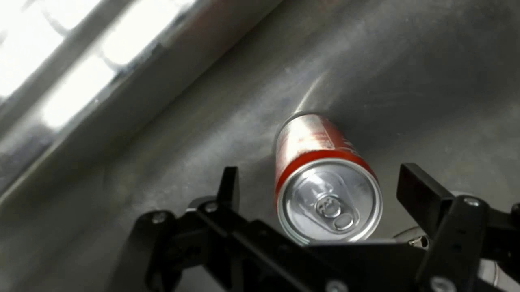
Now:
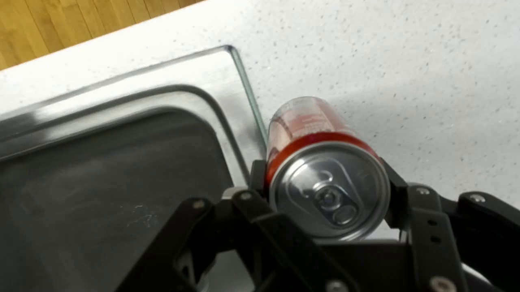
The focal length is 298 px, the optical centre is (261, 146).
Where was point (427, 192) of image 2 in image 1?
on the gripper
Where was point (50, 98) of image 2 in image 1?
out of view
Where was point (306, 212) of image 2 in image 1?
moved
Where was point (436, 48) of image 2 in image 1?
out of view
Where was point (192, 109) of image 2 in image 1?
out of view
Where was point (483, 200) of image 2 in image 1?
on the gripper
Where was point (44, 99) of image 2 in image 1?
out of view
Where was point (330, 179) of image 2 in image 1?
moved
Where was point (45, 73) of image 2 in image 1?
out of view
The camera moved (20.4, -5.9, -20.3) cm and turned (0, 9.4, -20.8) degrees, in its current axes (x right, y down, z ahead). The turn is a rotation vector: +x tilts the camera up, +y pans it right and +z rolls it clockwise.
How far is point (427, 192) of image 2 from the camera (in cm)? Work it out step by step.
Same point in image 1: it moves with the camera, so can't triangulate
Depth ≈ 12.4 cm
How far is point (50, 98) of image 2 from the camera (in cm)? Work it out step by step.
Same point in image 1: out of view, so can't triangulate
Depth ≈ 29.7 cm
